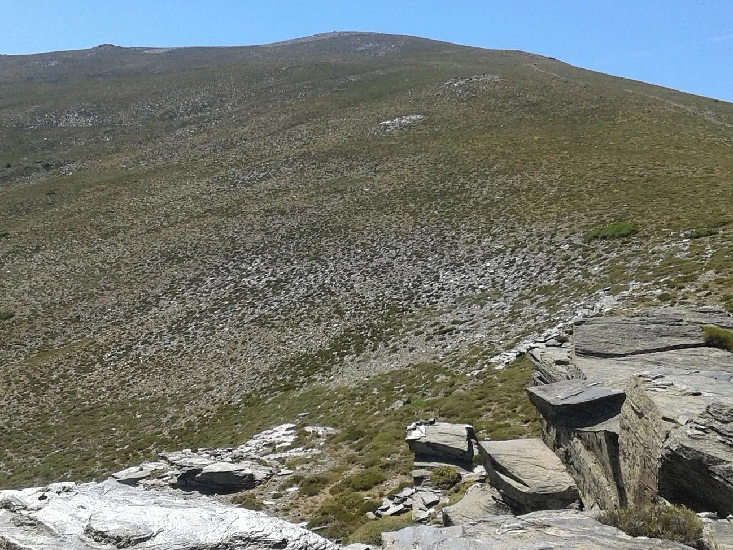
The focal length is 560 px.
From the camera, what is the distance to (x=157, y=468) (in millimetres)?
22115

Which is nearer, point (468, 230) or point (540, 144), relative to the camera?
point (468, 230)

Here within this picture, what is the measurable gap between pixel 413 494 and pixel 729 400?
8.41m

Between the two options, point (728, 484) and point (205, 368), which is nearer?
point (728, 484)

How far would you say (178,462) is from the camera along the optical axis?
75.1 ft

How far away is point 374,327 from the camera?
35.4 metres

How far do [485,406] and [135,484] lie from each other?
13.3 metres

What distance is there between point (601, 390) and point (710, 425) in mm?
3259

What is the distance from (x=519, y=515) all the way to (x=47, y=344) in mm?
39868

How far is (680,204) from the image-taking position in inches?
1535

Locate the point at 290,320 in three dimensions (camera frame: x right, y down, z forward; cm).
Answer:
(-522, 311, 3864)

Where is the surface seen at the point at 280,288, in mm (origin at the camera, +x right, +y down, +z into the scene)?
(-6602, 956, 43035)

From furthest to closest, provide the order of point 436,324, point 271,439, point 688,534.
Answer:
point 436,324
point 271,439
point 688,534

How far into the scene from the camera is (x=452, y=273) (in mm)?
39302

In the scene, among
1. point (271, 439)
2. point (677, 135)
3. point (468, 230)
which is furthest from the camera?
point (677, 135)

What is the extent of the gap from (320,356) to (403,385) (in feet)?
27.1

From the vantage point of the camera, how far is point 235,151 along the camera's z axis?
2947 inches

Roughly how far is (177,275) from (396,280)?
64.1 ft

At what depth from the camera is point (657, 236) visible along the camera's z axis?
1351 inches

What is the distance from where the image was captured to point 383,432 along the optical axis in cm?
2225

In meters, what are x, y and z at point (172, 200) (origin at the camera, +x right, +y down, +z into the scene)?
(-21.79, -8.38, 62.89)

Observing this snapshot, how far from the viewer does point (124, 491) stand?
993 cm

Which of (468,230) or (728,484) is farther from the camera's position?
(468,230)
